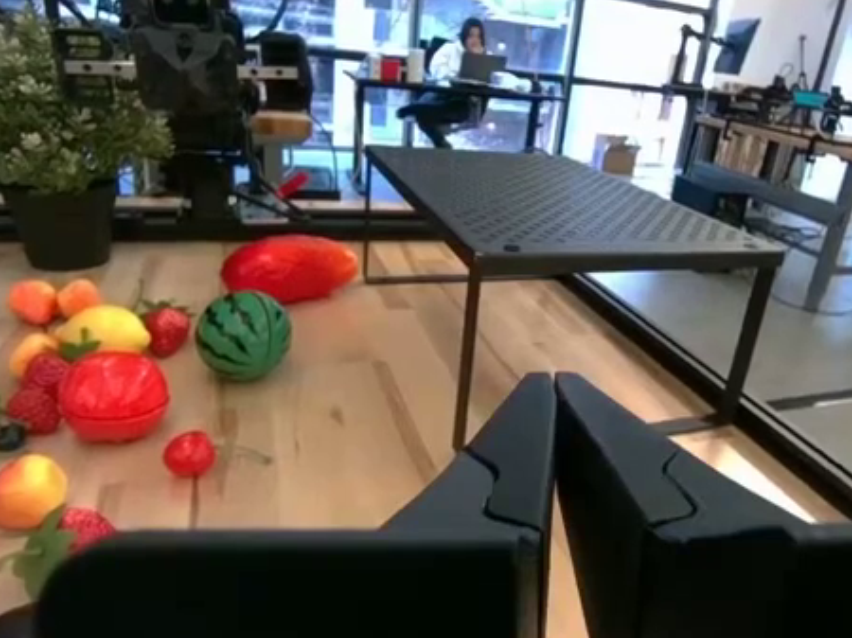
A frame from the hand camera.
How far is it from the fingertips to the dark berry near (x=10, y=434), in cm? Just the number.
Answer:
36.4
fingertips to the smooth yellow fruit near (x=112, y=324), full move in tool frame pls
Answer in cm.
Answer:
left by 27.1, down by 10.0, forward by 27.9
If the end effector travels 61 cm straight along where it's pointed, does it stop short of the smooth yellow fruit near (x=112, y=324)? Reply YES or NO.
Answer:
NO
